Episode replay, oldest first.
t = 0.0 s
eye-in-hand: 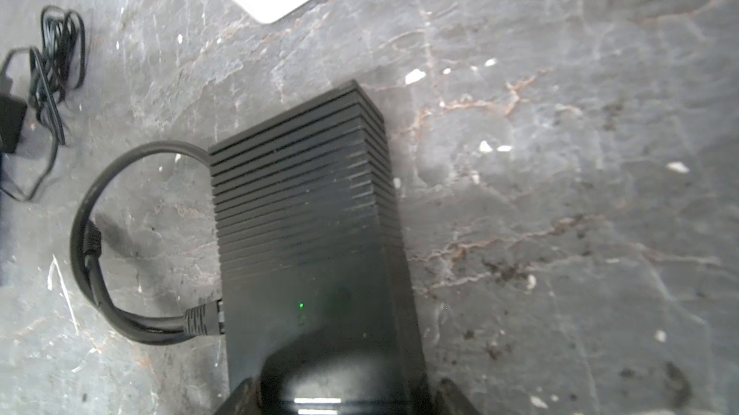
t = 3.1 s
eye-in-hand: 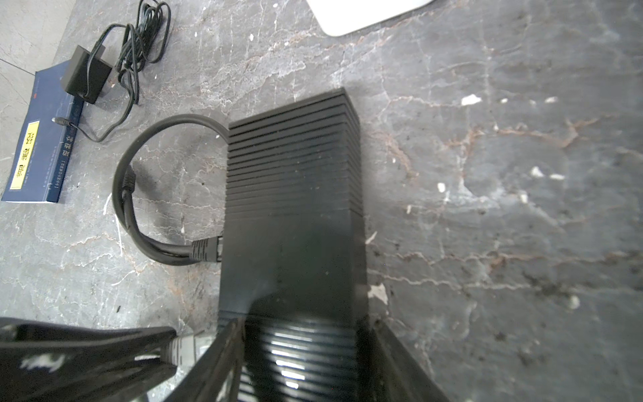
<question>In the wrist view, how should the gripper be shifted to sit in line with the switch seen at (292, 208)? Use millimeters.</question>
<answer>left 6 mm, up 41 mm</answer>
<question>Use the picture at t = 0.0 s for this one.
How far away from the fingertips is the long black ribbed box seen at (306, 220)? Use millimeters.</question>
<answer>approximately 54 mm</answer>
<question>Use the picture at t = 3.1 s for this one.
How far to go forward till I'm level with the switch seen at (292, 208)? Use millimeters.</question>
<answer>approximately 23 mm</answer>
